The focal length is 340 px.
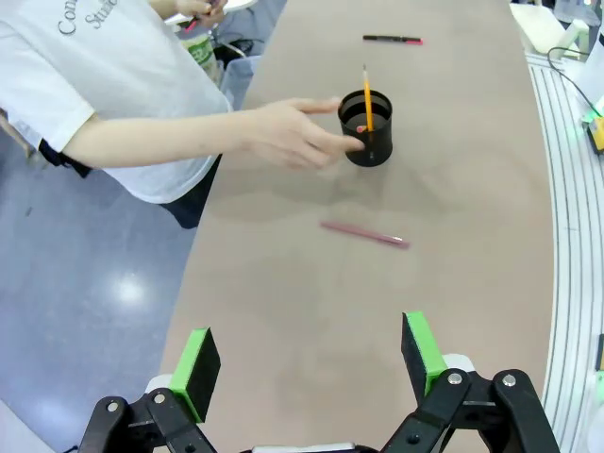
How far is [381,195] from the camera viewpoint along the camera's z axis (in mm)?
539

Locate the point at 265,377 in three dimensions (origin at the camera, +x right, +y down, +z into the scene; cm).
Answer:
(-5.7, 21.6, 48.0)

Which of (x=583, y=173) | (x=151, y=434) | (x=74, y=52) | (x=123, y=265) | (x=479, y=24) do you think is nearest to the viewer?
(x=151, y=434)

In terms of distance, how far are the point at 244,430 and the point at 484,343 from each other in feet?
1.237

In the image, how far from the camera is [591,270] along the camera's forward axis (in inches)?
20.53

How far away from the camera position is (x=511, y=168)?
0.502 meters

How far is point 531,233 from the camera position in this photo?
0.458 m

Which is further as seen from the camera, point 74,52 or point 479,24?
point 479,24

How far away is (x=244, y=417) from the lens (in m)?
0.463

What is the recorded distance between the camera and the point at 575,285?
52.2 cm

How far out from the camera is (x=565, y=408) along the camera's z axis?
447 mm

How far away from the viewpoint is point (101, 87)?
464 millimetres

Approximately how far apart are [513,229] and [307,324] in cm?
35.4

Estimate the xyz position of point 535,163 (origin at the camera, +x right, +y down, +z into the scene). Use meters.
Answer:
(0.403, -0.119, 0.493)

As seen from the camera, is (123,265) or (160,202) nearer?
(160,202)

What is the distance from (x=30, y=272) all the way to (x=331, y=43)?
102.93 inches

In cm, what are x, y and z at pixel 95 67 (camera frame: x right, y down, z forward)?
(-33.6, -26.6, 43.7)

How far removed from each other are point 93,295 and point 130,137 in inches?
69.33

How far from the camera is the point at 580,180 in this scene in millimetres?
586

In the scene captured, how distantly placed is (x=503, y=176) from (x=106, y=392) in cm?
203.4

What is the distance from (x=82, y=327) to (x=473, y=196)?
211.6cm

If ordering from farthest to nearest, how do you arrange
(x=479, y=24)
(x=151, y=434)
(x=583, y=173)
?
(x=479, y=24) → (x=583, y=173) → (x=151, y=434)

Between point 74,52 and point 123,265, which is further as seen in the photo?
point 123,265
